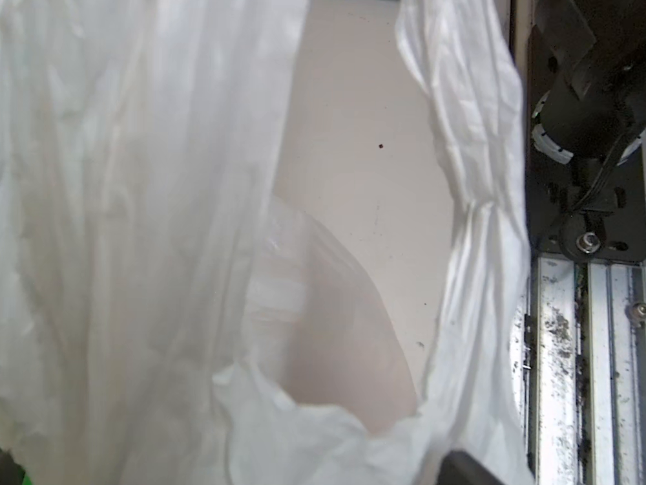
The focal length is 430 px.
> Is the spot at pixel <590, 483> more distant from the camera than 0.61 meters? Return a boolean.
false
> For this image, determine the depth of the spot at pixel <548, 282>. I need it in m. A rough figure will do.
about 0.36 meters
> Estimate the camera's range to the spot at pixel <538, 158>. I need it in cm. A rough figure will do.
about 38 centimeters
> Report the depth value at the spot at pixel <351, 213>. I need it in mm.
about 388 millimeters
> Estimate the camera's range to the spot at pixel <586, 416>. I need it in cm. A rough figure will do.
about 33 centimeters
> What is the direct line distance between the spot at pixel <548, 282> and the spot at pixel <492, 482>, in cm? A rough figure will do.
about 29 centimeters
